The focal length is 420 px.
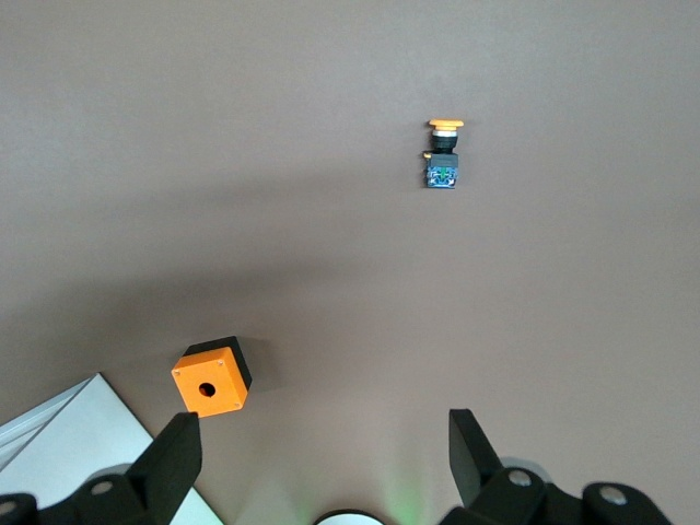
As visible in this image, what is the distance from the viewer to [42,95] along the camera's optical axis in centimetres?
49.1

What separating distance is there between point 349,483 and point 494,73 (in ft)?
2.045

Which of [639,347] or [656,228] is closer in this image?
[656,228]

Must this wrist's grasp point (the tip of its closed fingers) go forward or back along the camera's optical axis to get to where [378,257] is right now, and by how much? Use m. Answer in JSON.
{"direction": "forward", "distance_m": 0.389}

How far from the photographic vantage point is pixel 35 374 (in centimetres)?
60.7

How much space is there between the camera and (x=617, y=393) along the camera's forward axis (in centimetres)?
61.7

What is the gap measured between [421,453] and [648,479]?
367 millimetres

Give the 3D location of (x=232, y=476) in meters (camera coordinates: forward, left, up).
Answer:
(0.666, 0.190, -0.336)

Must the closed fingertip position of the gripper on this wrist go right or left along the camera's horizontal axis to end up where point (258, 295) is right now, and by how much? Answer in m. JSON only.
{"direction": "left", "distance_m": 0.115}

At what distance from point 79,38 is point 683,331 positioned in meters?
0.853

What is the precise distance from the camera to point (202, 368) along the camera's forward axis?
1.753 feet

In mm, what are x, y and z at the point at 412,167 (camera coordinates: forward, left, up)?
(518, -74, 118)

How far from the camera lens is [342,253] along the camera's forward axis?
55.1cm

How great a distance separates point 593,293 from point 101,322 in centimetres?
67.5

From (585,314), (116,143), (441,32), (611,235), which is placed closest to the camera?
(441,32)

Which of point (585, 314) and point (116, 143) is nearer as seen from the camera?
point (116, 143)

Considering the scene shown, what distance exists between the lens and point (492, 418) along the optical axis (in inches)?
24.83

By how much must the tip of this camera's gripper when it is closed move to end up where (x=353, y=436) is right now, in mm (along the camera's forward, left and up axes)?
(478, -13, -203)

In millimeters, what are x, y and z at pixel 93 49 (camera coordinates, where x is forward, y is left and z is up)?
(476, 294, 244)

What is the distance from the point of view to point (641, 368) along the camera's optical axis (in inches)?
23.78

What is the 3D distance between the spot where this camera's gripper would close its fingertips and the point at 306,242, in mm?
396

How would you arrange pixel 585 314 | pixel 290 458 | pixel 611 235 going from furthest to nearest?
pixel 290 458 > pixel 585 314 > pixel 611 235

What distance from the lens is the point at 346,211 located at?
53.4 cm

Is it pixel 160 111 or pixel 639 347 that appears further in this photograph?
pixel 639 347

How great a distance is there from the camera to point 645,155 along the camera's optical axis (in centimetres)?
51.1

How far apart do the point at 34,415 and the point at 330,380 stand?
1.343 ft

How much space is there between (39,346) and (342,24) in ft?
1.938
